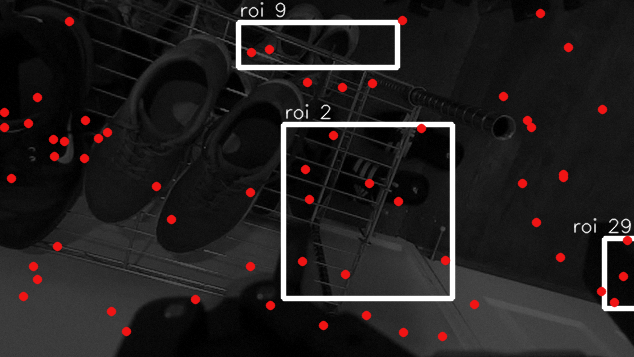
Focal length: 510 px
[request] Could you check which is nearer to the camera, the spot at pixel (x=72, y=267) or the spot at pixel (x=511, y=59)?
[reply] The spot at pixel (x=72, y=267), it seems.
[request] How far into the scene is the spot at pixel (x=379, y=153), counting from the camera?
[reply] It's roughly 4.4 feet from the lens.
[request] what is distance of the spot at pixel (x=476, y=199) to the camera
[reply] About 4.8 feet from the camera.
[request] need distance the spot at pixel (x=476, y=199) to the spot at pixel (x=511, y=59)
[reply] 1.3 feet or so.
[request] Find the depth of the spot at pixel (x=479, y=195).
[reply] Looks like 4.8 feet.
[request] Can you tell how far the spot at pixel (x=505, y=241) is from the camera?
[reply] Close to 5.0 feet.
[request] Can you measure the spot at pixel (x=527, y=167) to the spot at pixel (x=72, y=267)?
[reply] Roughly 4.0 feet.
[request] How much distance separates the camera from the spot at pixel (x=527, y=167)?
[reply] Roughly 4.8 feet.
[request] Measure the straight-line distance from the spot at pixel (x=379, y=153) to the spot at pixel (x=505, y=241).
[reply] About 1.7 feet.
